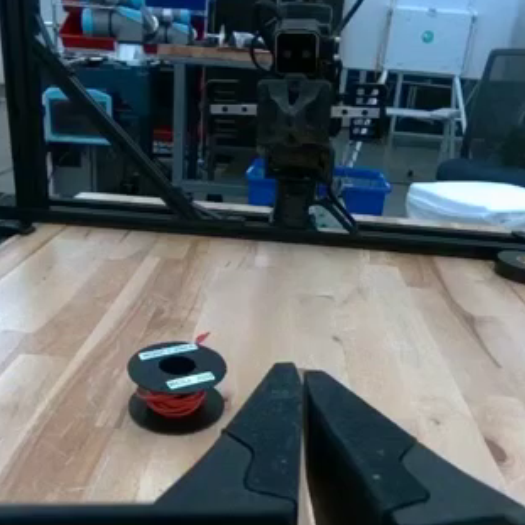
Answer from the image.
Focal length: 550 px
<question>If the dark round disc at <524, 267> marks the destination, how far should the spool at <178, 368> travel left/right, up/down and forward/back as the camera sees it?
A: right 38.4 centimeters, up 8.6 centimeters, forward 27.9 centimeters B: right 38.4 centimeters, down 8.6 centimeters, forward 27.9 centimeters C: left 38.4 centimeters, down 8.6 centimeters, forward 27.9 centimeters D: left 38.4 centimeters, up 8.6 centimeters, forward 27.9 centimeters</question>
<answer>A</answer>
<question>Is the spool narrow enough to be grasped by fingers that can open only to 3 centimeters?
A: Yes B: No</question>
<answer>B</answer>
